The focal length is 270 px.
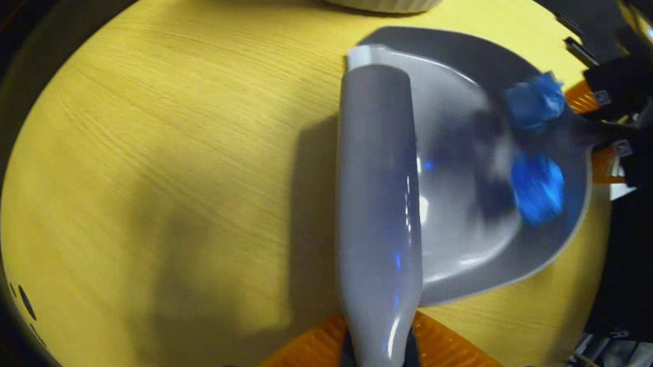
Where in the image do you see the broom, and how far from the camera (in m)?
(379, 190), 0.105 m

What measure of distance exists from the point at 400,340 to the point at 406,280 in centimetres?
3.0

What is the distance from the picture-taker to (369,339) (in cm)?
8.6

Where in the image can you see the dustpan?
(490,223)

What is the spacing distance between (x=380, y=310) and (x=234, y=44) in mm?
276

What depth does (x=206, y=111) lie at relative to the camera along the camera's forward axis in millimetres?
207

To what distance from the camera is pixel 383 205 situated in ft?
0.337

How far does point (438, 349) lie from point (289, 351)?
0.061 meters

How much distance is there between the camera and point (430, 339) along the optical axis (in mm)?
89

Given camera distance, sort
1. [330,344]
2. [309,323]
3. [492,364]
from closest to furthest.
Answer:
[492,364] < [330,344] < [309,323]

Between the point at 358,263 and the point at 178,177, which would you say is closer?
the point at 358,263

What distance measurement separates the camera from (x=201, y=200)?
19.4cm

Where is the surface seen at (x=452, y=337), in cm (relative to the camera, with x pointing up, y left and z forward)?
(-7.6, -5.1, 8.7)

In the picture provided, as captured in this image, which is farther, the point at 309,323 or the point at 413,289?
the point at 309,323

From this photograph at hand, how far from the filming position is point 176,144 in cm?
20.0

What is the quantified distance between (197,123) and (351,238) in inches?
7.05

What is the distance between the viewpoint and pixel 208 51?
0.219 metres

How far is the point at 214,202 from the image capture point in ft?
0.640

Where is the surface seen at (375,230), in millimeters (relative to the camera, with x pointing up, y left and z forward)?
(-20, -19, 100)
